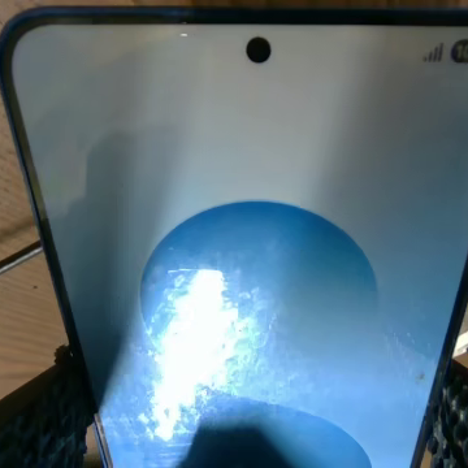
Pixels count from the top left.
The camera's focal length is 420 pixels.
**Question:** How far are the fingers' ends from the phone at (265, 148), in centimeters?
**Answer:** 5.6 cm

